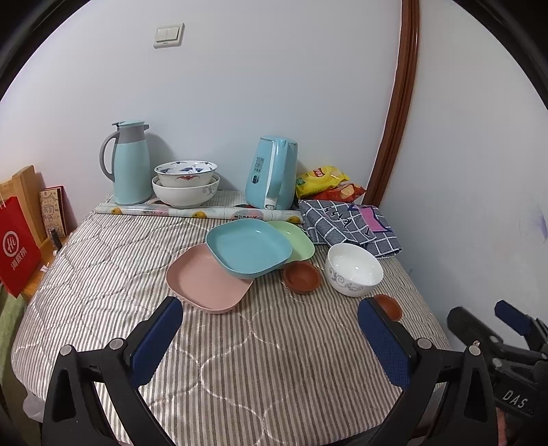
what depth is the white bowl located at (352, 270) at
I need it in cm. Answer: 42.3 cm
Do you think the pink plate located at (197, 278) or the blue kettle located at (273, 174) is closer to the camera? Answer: the pink plate
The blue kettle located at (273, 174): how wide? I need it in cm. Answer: 12.9 cm
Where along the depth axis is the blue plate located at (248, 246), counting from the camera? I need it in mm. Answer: 407 mm
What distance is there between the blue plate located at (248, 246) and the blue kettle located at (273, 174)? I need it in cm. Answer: 18.8 cm
